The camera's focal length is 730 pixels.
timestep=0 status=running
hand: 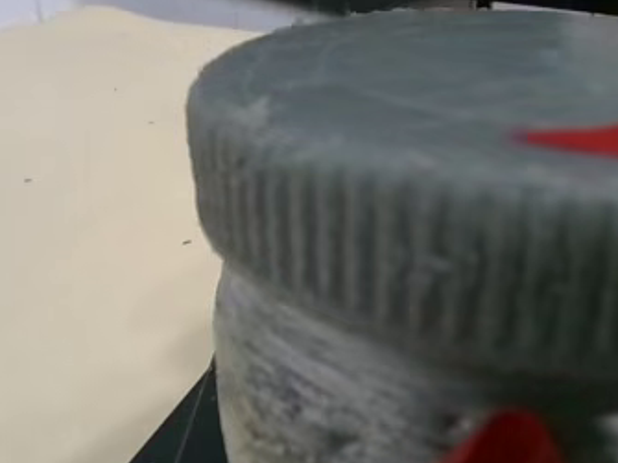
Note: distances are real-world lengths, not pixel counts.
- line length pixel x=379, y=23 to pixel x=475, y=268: 3.4 cm
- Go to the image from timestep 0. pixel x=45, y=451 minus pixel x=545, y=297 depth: 18.0 cm
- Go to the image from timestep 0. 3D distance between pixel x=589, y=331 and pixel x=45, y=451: 21.6 cm
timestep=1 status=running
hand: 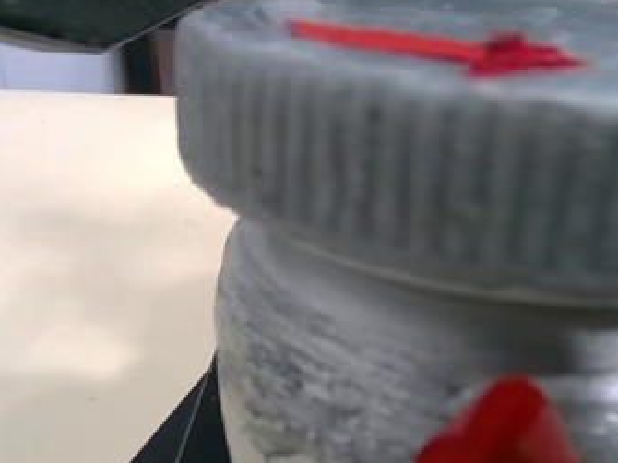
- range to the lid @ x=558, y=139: 5.2 cm
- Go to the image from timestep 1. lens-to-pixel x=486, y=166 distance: 5.4 cm
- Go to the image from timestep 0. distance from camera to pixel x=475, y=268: 5.4 cm
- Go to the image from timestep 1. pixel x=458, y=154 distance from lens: 5.4 cm
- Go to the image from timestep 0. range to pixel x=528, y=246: 5.2 cm
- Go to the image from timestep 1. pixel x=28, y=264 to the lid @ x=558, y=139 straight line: 37.6 cm
